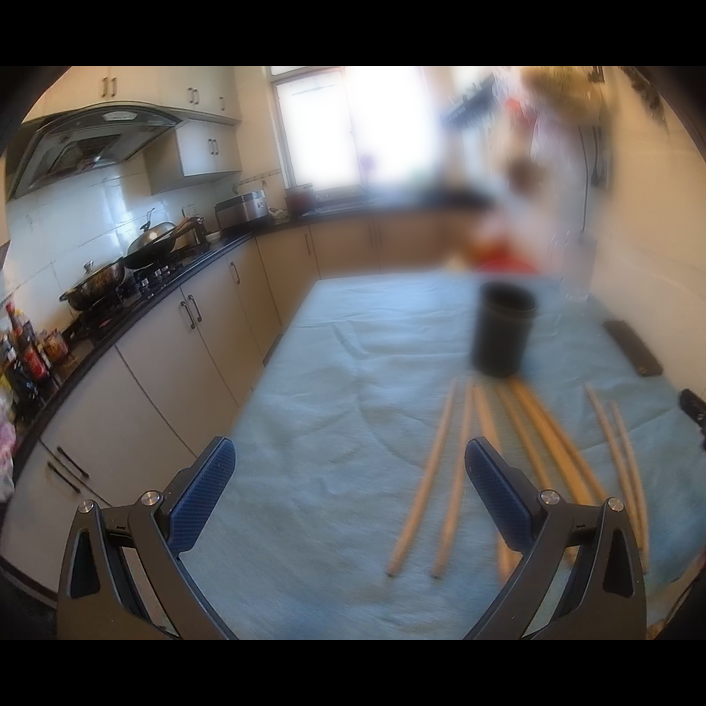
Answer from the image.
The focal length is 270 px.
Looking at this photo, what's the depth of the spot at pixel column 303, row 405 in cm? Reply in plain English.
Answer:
The depth of the spot at pixel column 303, row 405 is 32.6 cm.
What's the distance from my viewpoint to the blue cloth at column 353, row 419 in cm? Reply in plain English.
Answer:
The blue cloth at column 353, row 419 sits 30.0 cm from the camera.
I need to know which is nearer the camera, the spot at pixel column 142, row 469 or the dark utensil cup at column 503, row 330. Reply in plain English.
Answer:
Of the spot at pixel column 142, row 469 and the dark utensil cup at column 503, row 330, the shallower in depth is the dark utensil cup at column 503, row 330.
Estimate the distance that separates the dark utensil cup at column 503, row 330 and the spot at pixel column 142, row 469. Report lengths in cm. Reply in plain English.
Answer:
distance from the dark utensil cup at column 503, row 330 to the spot at pixel column 142, row 469 is roughly 101.7 cm
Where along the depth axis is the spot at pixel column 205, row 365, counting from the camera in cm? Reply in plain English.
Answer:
Relative to the camera, the spot at pixel column 205, row 365 sits at a depth of 105.9 cm.
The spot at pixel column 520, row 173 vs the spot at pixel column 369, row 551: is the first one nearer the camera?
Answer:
no
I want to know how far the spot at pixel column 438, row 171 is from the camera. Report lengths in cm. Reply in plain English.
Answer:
The spot at pixel column 438, row 171 has a depth from the camera of 148.5 cm.
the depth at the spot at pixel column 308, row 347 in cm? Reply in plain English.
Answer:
Along the camera's viewing axis, the spot at pixel column 308, row 347 is 42.3 cm out.
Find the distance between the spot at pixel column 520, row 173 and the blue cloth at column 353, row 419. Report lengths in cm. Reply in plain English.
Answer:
Measured point to point, the spot at pixel column 520, row 173 and the blue cloth at column 353, row 419 are 117.6 cm apart.
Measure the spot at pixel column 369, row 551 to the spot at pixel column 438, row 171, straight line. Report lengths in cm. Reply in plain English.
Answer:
The spot at pixel column 369, row 551 and the spot at pixel column 438, row 171 sit about 205.5 cm from each other.
